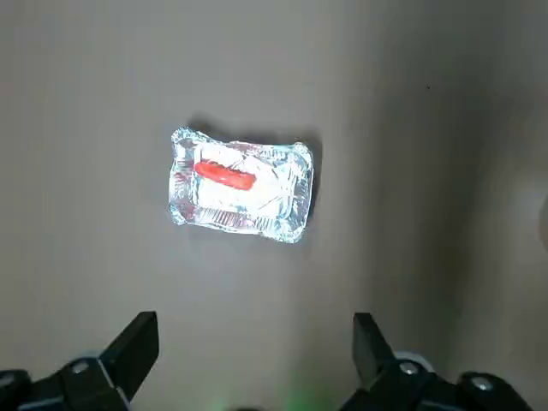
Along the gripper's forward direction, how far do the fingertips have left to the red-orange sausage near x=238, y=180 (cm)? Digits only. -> 39.3
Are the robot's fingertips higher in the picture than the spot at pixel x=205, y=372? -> Yes.
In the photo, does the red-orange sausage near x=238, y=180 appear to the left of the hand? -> Yes.
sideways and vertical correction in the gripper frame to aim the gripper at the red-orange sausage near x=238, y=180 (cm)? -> left by 5.8 and up by 5.0
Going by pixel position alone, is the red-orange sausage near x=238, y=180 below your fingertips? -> No.
